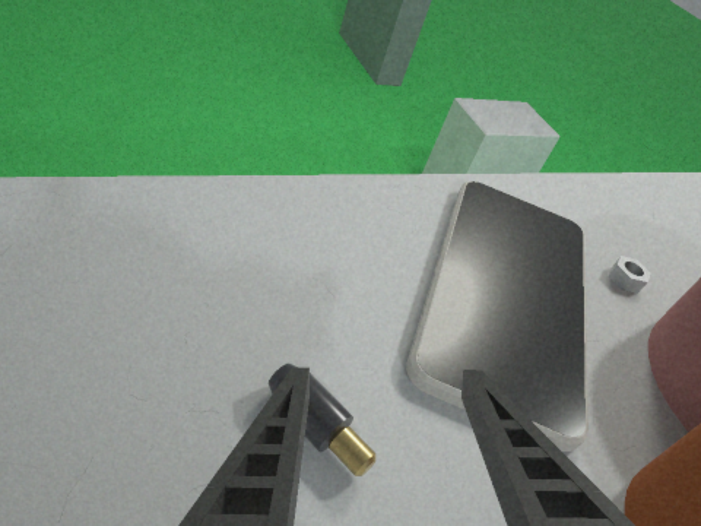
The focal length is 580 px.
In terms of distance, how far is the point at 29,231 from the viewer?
0.212 meters

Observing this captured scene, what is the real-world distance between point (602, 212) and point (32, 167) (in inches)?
58.03

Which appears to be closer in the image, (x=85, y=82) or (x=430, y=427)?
(x=430, y=427)

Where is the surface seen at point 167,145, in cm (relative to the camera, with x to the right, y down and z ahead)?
(-52.5, -33.7, 166.1)

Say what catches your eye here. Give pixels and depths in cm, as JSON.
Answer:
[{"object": "plug", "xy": [330, 425], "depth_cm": 17.2}, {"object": "nut", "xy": [630, 275], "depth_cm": 28.2}, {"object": "phone", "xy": [508, 311], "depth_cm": 23.9}]

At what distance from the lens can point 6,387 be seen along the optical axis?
0.552 ft

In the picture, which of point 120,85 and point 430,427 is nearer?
point 430,427

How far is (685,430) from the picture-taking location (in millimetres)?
230

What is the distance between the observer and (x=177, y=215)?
0.783 ft

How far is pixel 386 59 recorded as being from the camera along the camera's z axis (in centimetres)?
222.6

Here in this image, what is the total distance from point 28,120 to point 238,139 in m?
0.571

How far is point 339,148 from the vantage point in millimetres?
1897

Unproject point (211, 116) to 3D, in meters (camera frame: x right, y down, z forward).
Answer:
(-0.440, -0.463, 1.827)

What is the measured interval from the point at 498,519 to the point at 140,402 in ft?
0.381

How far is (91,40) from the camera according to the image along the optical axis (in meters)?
1.958

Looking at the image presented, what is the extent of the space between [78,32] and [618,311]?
215.2 cm

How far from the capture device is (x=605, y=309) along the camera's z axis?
27.2cm
